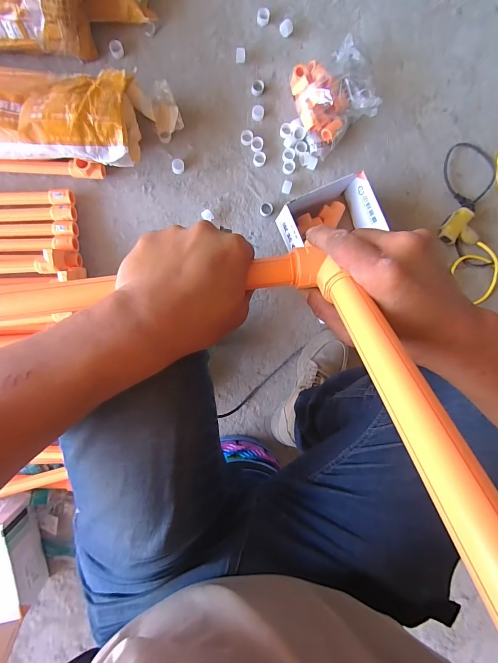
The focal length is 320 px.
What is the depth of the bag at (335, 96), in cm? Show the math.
Opposite edges: (295, 65), (340, 140)
Actual span: about 19.9 cm
Span in pixels = sqrt((340 - 295)^2 + (140 - 65)^2) = 87 px
Depth = focal length * actual span / span in pixels = 320 * 19.9 / 87 = 73.2 cm
